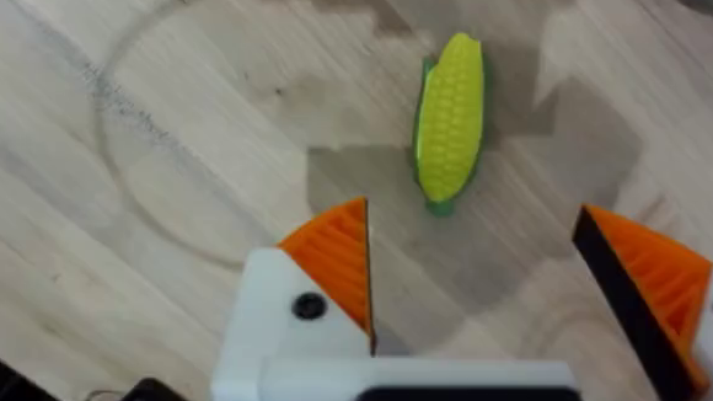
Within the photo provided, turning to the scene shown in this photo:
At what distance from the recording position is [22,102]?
0.267 metres

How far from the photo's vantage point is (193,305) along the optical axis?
30.7 centimetres

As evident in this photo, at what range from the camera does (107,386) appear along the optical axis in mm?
335

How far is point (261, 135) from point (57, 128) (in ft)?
0.402

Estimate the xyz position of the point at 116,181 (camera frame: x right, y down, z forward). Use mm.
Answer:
(-148, -12, 280)

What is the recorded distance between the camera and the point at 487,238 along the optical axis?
0.279 metres

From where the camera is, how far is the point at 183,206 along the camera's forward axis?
283 mm

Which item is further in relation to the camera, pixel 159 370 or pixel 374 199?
pixel 159 370

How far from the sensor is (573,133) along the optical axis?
0.836 ft

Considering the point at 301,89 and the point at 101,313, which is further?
the point at 101,313

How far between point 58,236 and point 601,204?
0.344 meters

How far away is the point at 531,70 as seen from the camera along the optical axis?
0.803ft

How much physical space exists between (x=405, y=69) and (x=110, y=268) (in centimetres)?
23.0

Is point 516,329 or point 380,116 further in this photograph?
point 516,329

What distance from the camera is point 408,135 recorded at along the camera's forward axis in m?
0.260

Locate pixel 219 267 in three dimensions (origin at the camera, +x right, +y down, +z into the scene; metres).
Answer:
(-0.090, 0.044, 0.296)

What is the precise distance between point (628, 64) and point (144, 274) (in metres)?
0.321

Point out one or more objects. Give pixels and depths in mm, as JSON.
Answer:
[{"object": "vegetable", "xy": [450, 121], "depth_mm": 230}]
